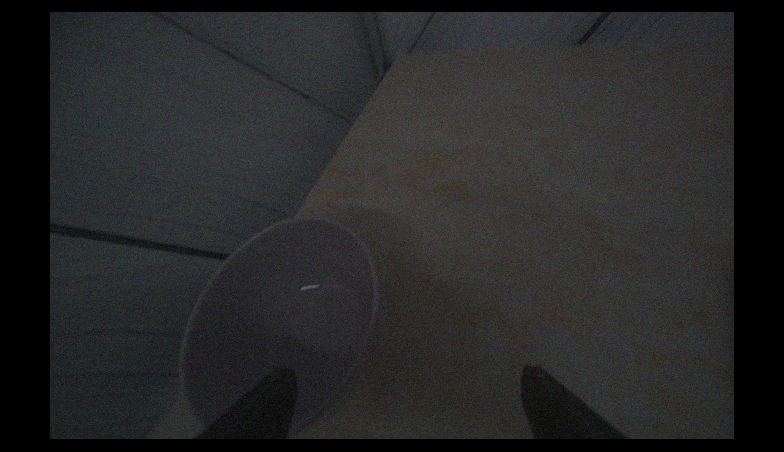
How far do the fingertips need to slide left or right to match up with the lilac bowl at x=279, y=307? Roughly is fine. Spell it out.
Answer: Left: three inches.
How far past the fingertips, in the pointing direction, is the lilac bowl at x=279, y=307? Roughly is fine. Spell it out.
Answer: Three inches.
